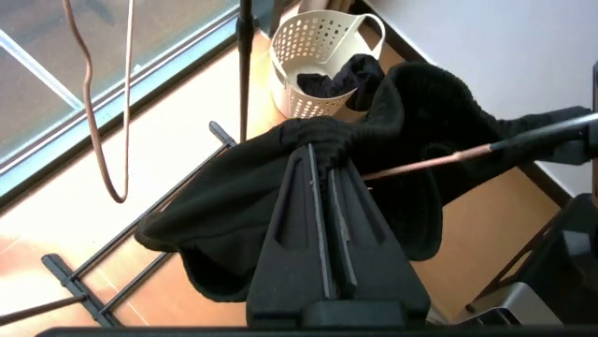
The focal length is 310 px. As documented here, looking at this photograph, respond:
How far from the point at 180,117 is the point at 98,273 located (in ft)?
2.30

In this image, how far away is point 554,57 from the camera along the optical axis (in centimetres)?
113.1

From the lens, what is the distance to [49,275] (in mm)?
1094

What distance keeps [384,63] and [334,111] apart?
20.73 inches

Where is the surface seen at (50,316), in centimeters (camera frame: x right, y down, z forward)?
(-86.0, 52.2, 105.4)

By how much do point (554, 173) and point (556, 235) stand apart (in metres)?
1.28

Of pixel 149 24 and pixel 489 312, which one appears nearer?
pixel 489 312

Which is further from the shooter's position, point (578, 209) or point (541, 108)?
point (541, 108)

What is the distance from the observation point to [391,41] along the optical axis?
163.3cm

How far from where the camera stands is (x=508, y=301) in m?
0.42

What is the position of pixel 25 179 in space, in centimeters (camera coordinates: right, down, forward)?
(-101.8, 4.2, 113.1)

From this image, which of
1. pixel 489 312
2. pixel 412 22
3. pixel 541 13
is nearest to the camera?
pixel 489 312

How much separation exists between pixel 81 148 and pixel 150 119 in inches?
11.46

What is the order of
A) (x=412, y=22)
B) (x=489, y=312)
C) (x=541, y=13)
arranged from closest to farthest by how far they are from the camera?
(x=489, y=312)
(x=541, y=13)
(x=412, y=22)

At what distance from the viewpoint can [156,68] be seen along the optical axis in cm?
130.3

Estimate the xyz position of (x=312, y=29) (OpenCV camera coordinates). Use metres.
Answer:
(0.069, -0.578, 1.261)

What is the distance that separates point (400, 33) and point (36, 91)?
5.186 ft

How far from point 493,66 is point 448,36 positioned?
24.5cm

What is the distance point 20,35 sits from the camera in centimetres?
82.0

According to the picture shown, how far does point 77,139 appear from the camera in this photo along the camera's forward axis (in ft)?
3.93

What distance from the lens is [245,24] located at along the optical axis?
0.54m

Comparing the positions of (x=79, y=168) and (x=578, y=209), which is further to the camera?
(x=79, y=168)

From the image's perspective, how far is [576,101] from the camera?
1.18 meters
